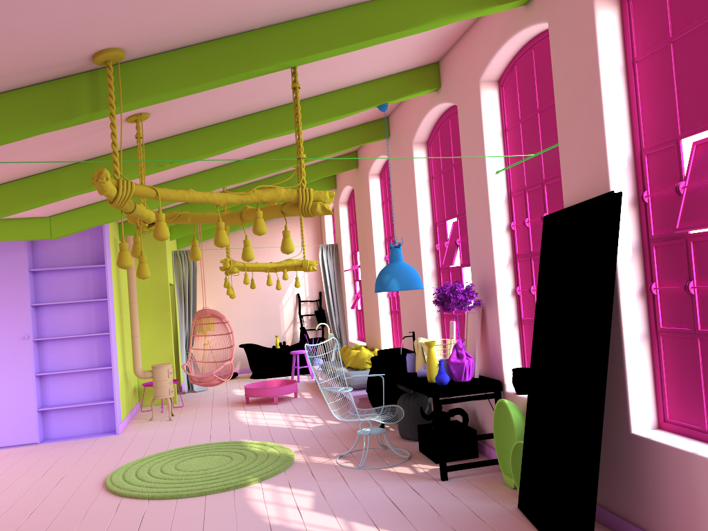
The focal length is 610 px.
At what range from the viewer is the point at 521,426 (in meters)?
4.98

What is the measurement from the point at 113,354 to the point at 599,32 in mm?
7167

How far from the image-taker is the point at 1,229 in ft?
24.6

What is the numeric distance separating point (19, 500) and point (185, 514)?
76.2 inches

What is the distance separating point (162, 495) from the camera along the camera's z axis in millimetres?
5498

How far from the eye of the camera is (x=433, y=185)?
766 cm

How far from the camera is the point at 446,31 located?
5.67m

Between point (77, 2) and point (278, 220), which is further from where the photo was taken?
point (278, 220)

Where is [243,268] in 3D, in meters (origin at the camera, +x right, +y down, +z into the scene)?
(-1.90, -0.07, 10.57)

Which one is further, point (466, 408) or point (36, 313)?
point (36, 313)

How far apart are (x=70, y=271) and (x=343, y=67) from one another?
17.0 feet

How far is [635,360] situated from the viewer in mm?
3910

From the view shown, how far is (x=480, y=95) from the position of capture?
5.70 metres

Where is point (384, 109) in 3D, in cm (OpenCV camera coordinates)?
(33, -173, 651)

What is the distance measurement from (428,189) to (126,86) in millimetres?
4450

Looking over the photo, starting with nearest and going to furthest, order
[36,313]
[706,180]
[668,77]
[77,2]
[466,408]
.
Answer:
[77,2] < [706,180] < [668,77] < [466,408] < [36,313]

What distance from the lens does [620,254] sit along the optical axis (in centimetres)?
392

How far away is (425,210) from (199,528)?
4.56 m

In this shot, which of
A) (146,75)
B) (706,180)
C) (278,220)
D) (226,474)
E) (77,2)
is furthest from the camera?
(278,220)

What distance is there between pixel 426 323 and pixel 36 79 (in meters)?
5.13

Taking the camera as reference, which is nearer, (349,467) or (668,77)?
(668,77)

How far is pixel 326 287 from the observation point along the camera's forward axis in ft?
42.0

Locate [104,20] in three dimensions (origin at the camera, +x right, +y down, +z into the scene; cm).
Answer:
(-138, -139, 338)
